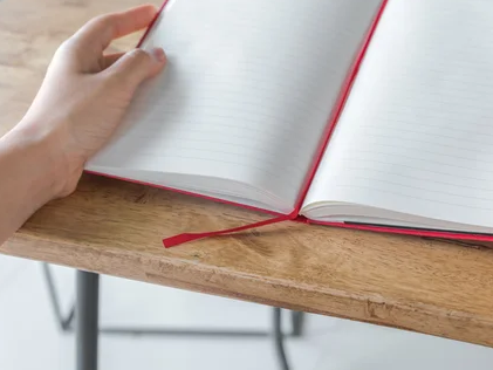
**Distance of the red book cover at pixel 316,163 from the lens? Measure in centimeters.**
73.0

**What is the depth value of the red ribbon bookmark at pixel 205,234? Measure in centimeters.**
70.3

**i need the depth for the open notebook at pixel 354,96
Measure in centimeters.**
76.7

